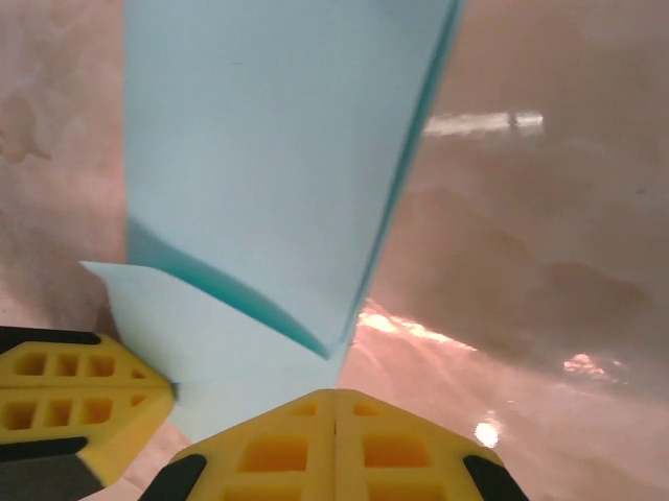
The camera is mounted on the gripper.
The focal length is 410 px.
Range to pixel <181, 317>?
157 mm
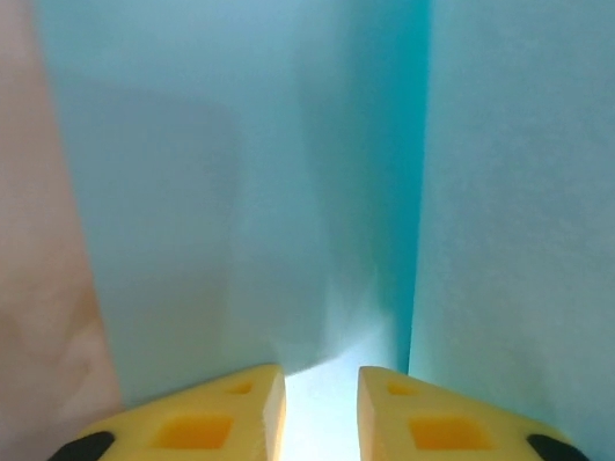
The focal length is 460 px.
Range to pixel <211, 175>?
72 mm
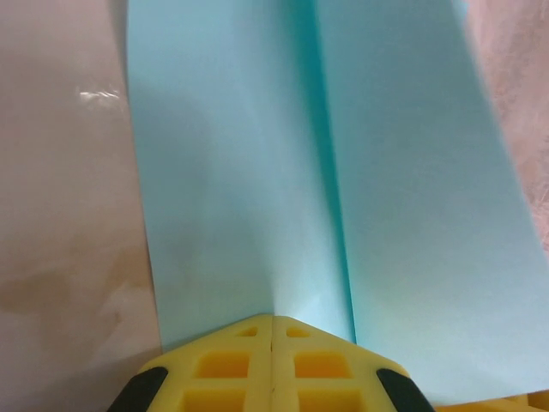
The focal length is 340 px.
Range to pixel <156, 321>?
72 mm
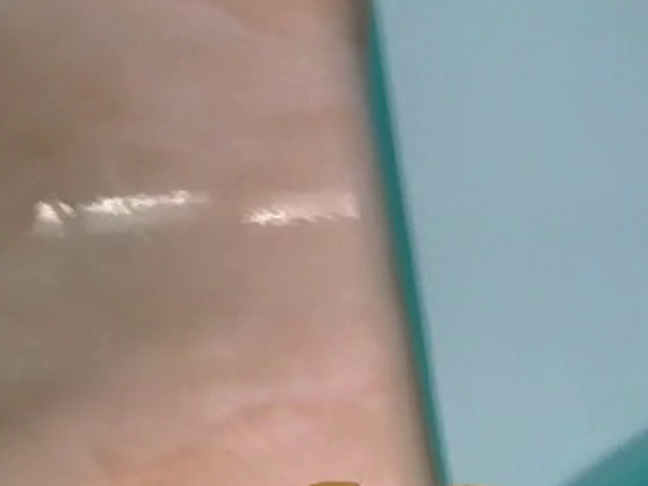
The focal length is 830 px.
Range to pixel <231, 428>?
124 mm
